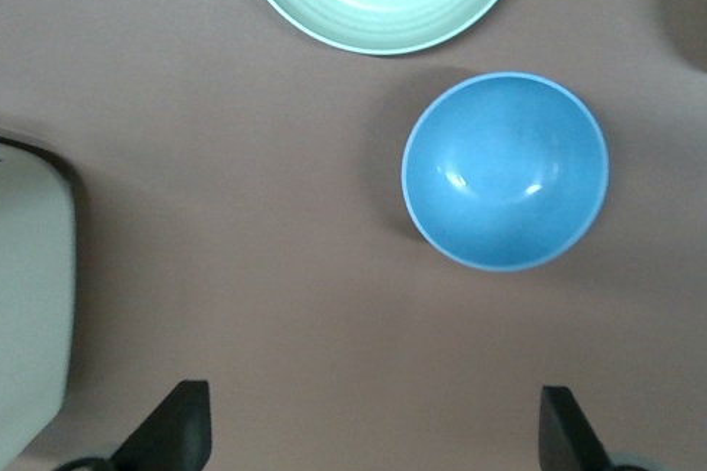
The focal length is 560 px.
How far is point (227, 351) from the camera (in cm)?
47.1
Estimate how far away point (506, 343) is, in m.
0.464
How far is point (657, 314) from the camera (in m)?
0.454
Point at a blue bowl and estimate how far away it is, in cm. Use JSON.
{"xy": [503, 176], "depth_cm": 41.5}
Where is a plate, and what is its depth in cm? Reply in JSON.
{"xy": [417, 16], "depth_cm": 38.9}
